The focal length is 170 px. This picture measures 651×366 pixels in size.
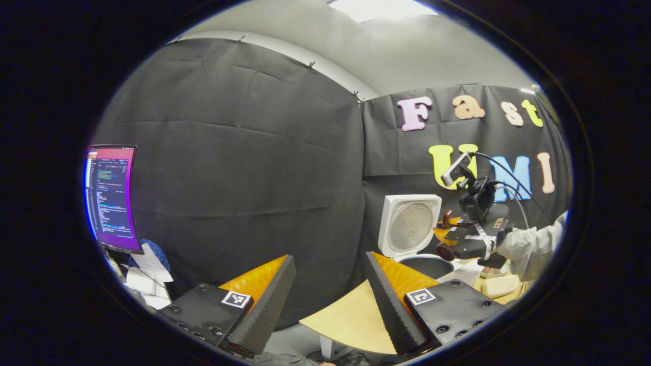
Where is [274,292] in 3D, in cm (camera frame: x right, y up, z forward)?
(-3.4, -8.3, 8.3)

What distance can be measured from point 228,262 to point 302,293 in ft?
1.74

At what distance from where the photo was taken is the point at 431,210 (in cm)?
51.2

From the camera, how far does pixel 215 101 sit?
485mm

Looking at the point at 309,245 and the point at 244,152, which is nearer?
the point at 244,152

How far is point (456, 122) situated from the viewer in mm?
772

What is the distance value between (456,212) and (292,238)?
3.222 feet

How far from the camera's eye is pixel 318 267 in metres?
0.88

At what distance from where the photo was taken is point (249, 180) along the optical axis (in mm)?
636

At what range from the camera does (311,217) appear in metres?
0.88

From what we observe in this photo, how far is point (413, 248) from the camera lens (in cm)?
54.8

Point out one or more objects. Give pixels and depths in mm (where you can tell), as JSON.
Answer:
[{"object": "white rice cooker", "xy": [409, 223], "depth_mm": 517}, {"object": "spoon", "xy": [446, 218]}, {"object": "lit monitor", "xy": [112, 198]}, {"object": "light wooden table", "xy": [351, 320]}, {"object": "dark inner pot", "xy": [427, 265], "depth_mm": 470}]

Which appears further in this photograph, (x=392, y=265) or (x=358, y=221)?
(x=358, y=221)

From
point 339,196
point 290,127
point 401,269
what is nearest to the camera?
point 401,269

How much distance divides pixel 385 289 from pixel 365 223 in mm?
1155

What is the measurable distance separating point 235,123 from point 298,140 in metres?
0.36

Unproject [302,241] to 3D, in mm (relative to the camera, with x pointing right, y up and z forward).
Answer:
(-127, -350, 827)

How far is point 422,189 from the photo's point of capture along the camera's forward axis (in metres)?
0.93
